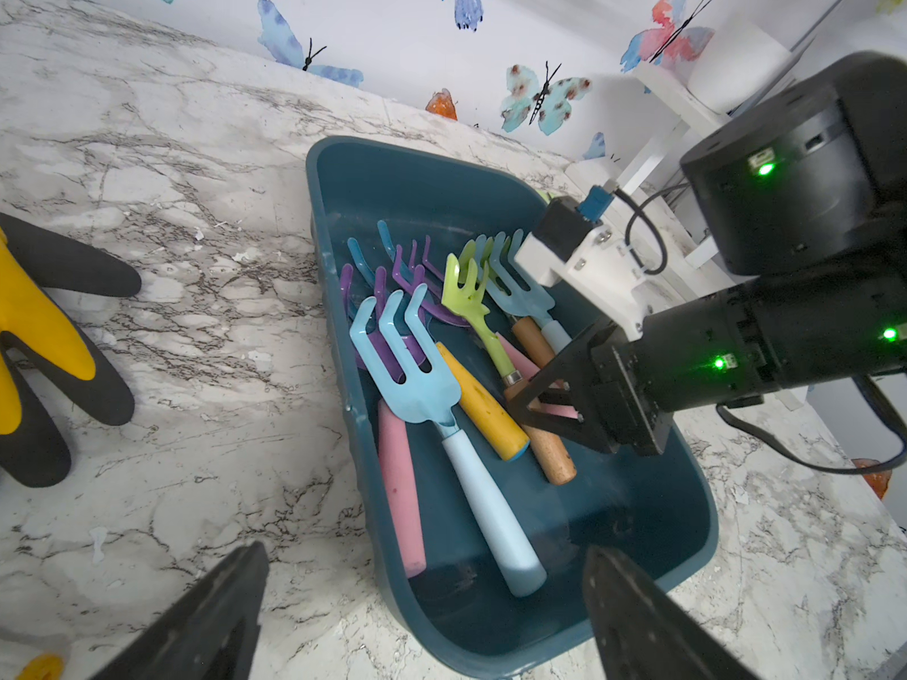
Left or right of the claw is the dark teal storage box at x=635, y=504?
(a) right (b) left
Answer: a
Sideways distance, fingertips to the pink handle at x=393, y=449?
Answer: left: 19mm
Along the direction of approach, how far does the pink handle at x=393, y=449 lie ahead of the tips?
(a) 67mm (b) 128mm
Answer: b
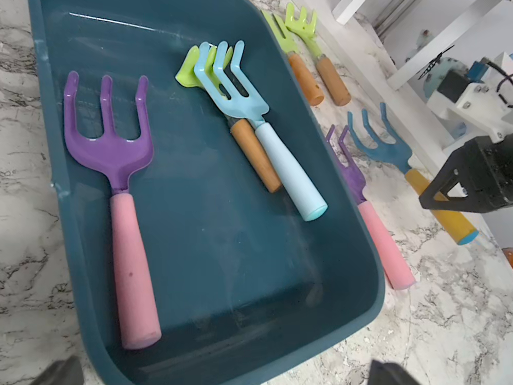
Left or right of the claw is the light blue handle at x=298, y=184?
(a) right (b) left
Answer: a
Along the direction of approach, how far does the light blue handle at x=298, y=184 lie ahead of the tips?
(a) 230mm (b) 393mm (c) 135mm (d) 669mm
Answer: a
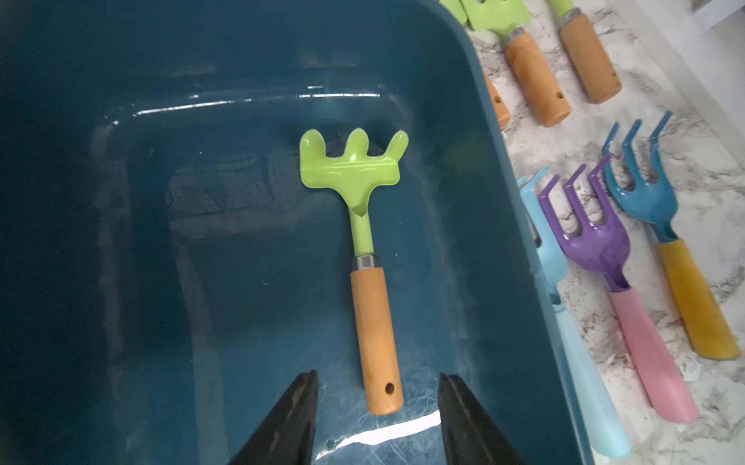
Along the direction of approach, how far does the wooden handle at x=381, y=376 lie ahead of the tips?
(a) 42mm (b) 19mm
Answer: a
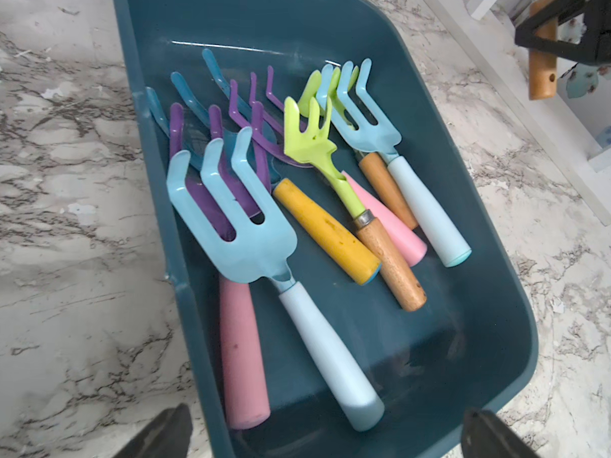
Along the direction of approach, how far does the dark teal storage box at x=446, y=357 lie ahead of the tips?
(a) 210mm (b) 149mm
Answer: b
